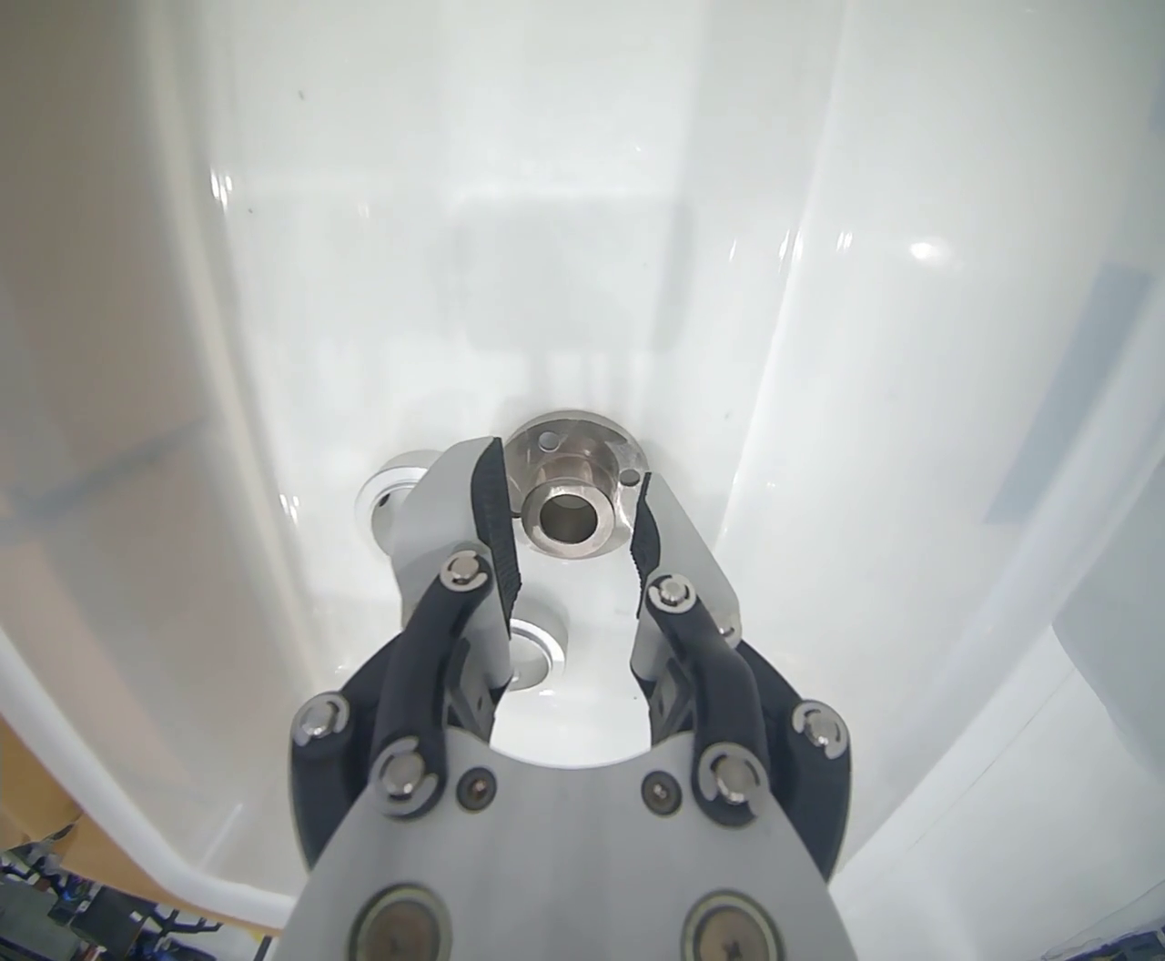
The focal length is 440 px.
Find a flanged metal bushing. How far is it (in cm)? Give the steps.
Location: (564, 513)
Opposite edges: (568, 410), (589, 556)
Size in pixels = sqrt((589 - 568)^2 + (556 - 410)^2) = 148 px
Actual size: about 4.6 cm
Depth = focal length * actual size / size in pixels = 440 * 4.6 / 148 = 13.7 cm
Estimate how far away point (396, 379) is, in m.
0.14
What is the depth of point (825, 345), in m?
0.13
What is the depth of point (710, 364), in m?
0.14
